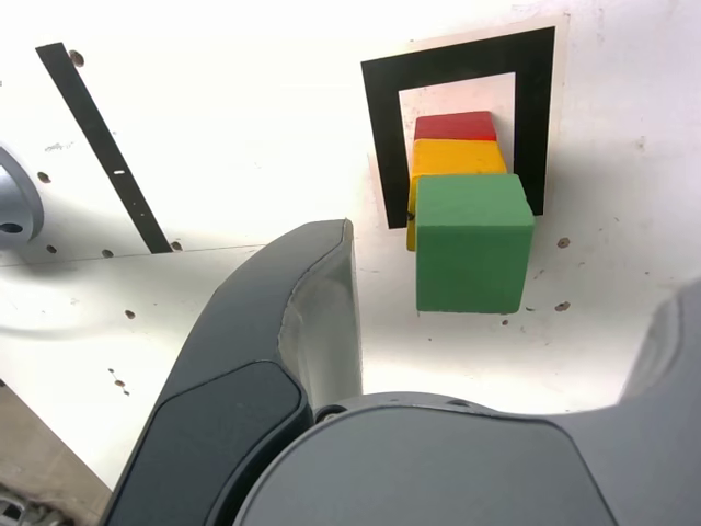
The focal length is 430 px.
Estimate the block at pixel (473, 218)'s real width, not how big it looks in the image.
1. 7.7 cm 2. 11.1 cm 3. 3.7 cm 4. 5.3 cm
3. 3.7 cm

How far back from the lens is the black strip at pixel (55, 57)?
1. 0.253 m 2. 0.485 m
1. 0.253 m

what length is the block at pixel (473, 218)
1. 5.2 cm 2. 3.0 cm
1. 5.2 cm

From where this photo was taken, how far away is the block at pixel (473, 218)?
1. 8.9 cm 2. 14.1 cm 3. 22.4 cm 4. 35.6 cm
2. 14.1 cm

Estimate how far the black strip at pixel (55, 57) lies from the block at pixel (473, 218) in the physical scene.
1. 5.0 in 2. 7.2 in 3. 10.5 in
3. 10.5 in

